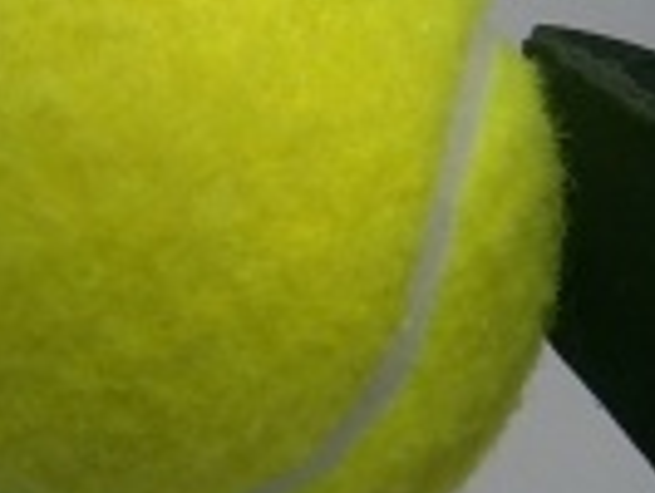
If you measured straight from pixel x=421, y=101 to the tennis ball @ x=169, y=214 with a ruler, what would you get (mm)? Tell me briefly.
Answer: 17mm
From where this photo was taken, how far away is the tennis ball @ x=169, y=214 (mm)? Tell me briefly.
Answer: 59mm or so.
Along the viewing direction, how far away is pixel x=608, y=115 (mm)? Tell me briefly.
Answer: 97mm.
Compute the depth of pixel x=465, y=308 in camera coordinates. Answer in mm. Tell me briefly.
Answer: Roughly 70mm from the viewpoint.
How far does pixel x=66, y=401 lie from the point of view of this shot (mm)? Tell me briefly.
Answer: Approximately 61mm.
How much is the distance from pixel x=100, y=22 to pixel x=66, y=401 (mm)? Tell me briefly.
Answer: About 22mm apart.
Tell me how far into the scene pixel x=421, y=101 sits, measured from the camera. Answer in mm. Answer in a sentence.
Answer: I'd estimate 66mm.
